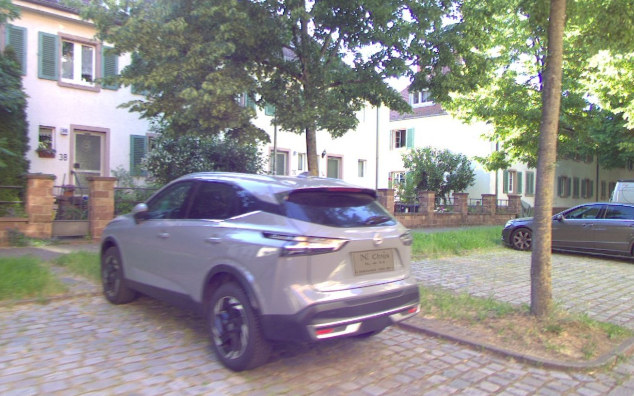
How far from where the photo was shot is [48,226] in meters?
10.3

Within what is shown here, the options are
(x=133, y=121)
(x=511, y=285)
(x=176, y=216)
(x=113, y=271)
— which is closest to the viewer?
(x=176, y=216)

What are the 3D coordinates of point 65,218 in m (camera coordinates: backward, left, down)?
(-11.61, 6.38, 0.49)

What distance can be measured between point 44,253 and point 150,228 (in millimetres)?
5208

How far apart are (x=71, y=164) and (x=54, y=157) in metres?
0.54

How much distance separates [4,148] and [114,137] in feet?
20.2

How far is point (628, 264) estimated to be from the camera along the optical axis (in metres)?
11.8

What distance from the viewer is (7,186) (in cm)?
999

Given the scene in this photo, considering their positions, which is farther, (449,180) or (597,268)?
(449,180)

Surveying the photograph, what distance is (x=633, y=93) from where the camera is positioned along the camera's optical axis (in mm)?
16837

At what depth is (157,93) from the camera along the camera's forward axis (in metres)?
9.75

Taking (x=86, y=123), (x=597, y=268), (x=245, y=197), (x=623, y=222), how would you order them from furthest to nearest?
(x=86, y=123) → (x=623, y=222) → (x=597, y=268) → (x=245, y=197)

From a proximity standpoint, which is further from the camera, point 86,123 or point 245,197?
point 86,123

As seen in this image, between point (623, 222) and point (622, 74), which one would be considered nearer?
point (623, 222)

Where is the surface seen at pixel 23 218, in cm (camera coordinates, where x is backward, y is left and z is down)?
(-989, 639, 44)

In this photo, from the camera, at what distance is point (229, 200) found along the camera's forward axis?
14.3 feet

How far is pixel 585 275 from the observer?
9731 mm

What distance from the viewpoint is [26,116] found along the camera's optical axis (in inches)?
528

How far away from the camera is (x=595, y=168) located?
4151 centimetres

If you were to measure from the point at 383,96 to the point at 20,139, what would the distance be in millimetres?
9242

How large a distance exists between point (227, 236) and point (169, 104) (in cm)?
614

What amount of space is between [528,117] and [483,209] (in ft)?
23.1

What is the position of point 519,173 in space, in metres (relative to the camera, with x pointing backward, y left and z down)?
(-31.43, -12.48, -1.50)
